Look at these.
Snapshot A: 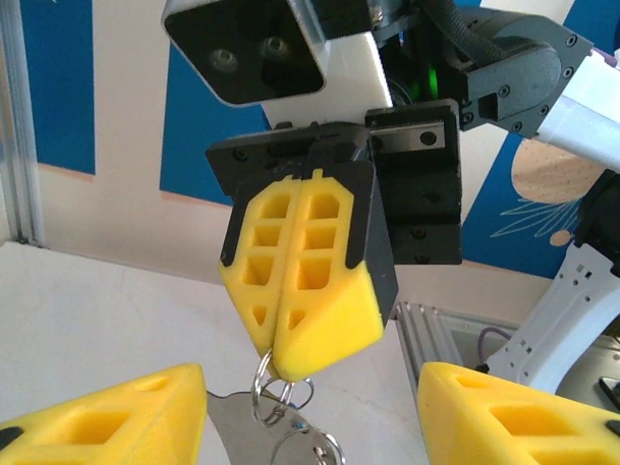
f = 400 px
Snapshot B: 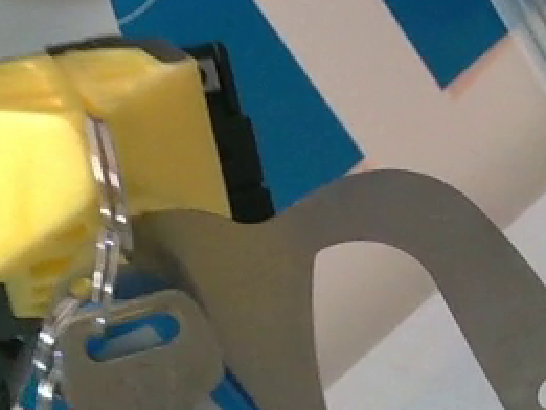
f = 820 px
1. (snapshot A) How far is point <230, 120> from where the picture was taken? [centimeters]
About 63.8 cm.
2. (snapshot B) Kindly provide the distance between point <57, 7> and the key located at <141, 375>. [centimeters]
Around 11.6 cm.
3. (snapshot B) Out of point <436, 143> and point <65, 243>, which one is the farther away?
Point <436, 143> lies farther out.
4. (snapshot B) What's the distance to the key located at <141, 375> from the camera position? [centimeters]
It's 12.5 cm away.
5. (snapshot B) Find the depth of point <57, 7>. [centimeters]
20.6 cm or so.
